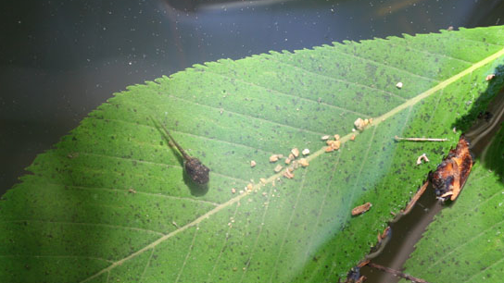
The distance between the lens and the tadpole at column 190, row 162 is 13.3 centimetres.
